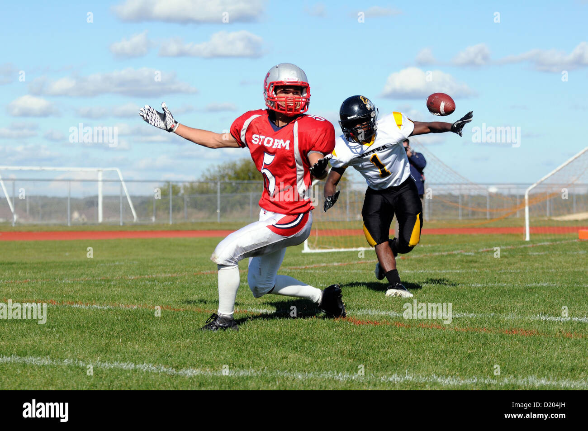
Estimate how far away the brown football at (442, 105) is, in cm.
720.3
